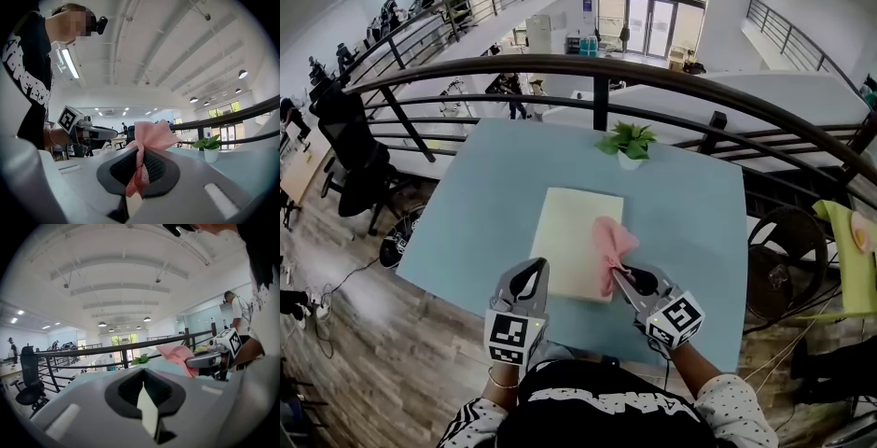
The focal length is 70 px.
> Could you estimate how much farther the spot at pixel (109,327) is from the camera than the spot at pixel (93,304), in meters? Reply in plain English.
2.40m more distance.
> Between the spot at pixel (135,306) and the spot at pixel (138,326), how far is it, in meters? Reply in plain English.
Just about 2.19m.
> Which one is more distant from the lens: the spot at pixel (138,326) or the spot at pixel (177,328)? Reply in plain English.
That would be the spot at pixel (138,326).
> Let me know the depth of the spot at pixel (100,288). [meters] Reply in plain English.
Close to 2.62m.
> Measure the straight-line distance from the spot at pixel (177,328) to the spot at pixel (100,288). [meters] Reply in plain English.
Just about 5.31m.
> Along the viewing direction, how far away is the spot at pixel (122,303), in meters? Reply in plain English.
Roughly 4.42m from the viewpoint.
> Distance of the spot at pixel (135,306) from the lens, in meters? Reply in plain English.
Depth: 5.04m.
